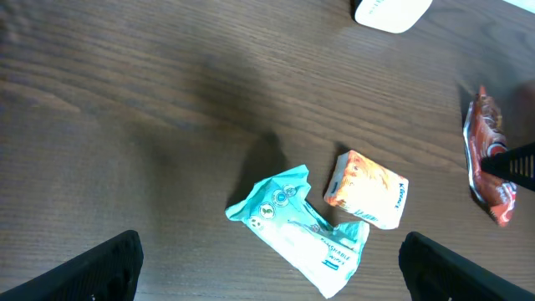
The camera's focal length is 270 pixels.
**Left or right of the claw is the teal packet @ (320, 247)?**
Right

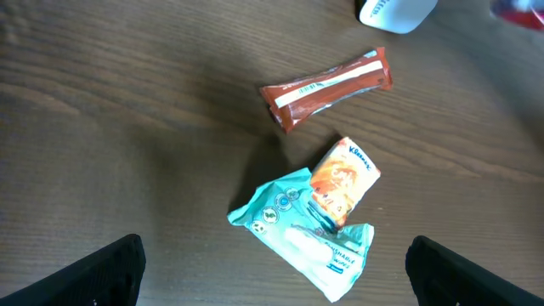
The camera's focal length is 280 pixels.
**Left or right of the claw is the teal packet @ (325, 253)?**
Right

